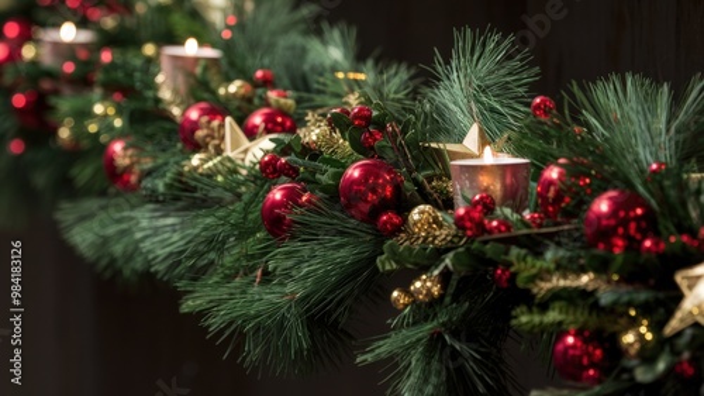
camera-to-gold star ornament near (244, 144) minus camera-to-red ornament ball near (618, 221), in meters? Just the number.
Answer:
0.36
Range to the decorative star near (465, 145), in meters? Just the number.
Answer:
1.02
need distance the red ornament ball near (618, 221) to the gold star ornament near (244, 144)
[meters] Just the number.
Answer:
0.42
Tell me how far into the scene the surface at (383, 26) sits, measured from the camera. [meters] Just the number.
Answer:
1.56
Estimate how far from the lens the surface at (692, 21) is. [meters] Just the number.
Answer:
1.10
